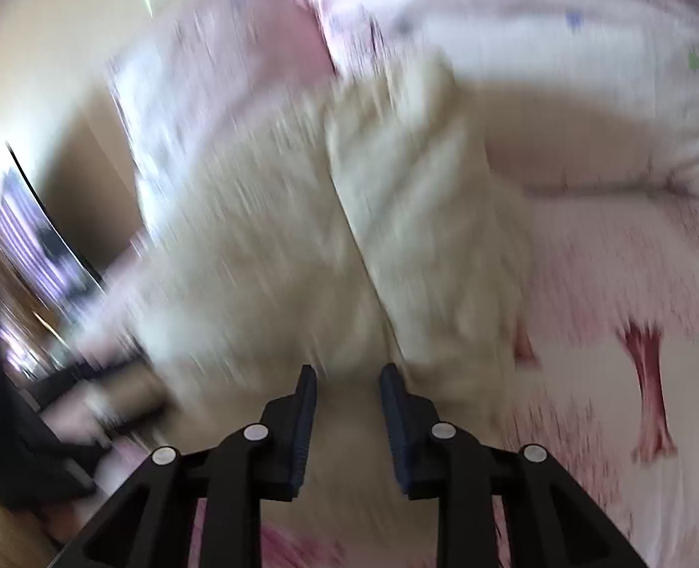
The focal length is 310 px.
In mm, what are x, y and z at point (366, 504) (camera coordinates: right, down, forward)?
(7, 89, 101)

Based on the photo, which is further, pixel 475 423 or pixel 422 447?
pixel 475 423

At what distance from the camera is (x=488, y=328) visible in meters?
0.13

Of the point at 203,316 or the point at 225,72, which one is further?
the point at 225,72

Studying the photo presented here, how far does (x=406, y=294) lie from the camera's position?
0.13 m

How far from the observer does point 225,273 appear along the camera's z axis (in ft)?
0.48

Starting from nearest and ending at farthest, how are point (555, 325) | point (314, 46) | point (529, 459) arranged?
point (529, 459) < point (555, 325) < point (314, 46)

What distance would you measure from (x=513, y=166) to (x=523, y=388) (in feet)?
0.74

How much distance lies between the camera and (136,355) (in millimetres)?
147

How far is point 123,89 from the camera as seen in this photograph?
14.13 inches

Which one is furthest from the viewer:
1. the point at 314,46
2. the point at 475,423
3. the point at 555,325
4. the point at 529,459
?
the point at 314,46

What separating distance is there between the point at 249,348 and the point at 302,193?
0.290ft

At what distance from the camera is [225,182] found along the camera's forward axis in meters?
0.18

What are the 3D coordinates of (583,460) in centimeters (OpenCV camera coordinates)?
(12.8, 9.3, 10.8)

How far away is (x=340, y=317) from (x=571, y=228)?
8.96 inches

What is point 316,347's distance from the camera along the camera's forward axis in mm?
132

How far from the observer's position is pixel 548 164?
0.25 metres

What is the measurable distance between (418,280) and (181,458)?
11.5cm

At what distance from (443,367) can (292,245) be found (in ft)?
0.30

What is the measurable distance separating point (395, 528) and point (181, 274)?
167 mm

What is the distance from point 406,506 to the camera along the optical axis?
9.9cm

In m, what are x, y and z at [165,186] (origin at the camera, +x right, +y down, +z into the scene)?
(-0.303, -0.165, 0.426)

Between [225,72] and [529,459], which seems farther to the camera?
[225,72]
